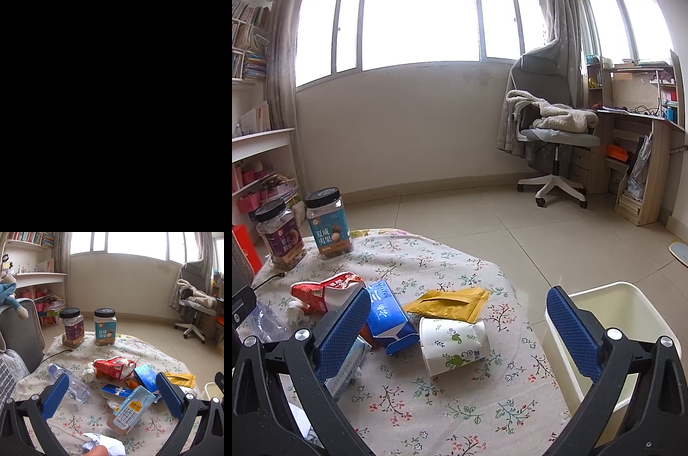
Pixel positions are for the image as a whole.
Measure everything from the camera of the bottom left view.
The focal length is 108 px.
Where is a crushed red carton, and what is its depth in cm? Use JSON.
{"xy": [114, 366], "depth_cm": 28.6}
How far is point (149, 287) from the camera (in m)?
1.398
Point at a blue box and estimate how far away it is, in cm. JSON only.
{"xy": [145, 377], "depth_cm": 29.6}
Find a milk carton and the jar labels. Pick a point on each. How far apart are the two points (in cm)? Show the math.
Milk carton: pixel (130, 410), depth: about 19.5 cm
Jar labels: pixel (105, 332), depth: about 46.6 cm
Offset in the image plane: about 20.6 cm
Depth offset = 46.6 - 19.5 = 27.1 cm
Straight-line distance = sqrt(offset in the image plane^2 + depth offset^2) = sqrt(20.6^2 + 27.1^2) = 34.0 cm
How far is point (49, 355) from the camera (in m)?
0.420
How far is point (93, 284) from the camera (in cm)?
142.4
